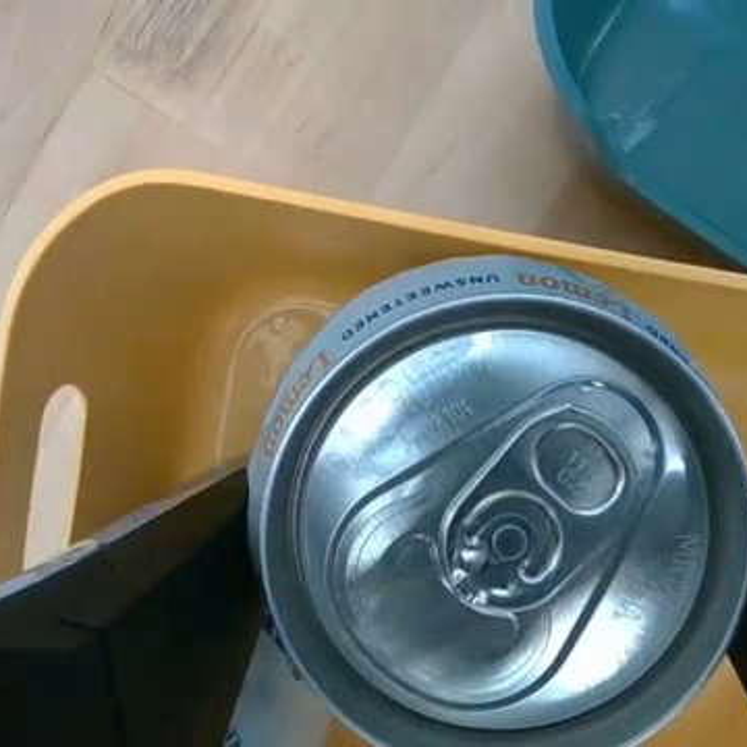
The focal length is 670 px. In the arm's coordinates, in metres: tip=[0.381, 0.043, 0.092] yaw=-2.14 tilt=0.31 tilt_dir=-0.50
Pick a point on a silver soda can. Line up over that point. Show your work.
Silver soda can: at (503, 555)
Spot straight below the gripper: (493, 497)
Error right in the picture ≈ -0.001 m
Error up in the picture ≈ 0.000 m
Picture right, in the arm's axes = (cos(yaw), sin(yaw)) = (cos(-2.14), sin(-2.14)) = (-0.539, -0.842)
Picture up, in the arm's axes = (-sin(yaw), cos(yaw)) = (0.842, -0.539)
Move = error right * picture right + error up * picture up = -0.001 * (-0.539, -0.842) + 0.000 * (0.842, -0.539) = (0.001, 0.001) m
Target = tip + move = (0.381, 0.043) + (0.001, 0.001) = (0.382, 0.044) m
Length of the move = sqrt(0.001^2 + 0.001^2) = 0.001 m
Lined up to begin with (within 0.02 m)? 0.001 < 0.02, so yes
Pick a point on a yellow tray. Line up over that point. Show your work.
Yellow tray: at (135, 270)
Spot straight below the gripper: (493, 497)
Error right in the picture ≈ -0.078 m
Error up in the picture ≈ 0.043 m
Picture right, in the arm's axes = (cos(yaw), sin(yaw)) = (cos(-2.14), sin(-2.14)) = (-0.539, -0.842)
Picture up, in the arm's axes = (-sin(yaw), cos(yaw)) = (0.842, -0.539)
Move = error right * picture right + error up * picture up = -0.078 * (-0.539, -0.842) + 0.043 * (0.842, -0.539) = (0.078, 0.042) m
Target = tip + move = (0.381, 0.043) + (0.078, 0.042) = (0.459, 0.085) m
Length of the move = sqrt(0.078^2 + 0.042^2) = 0.089 m
Lined up to begin with (within 0.02 m)? 0.089 >= 0.02, so no
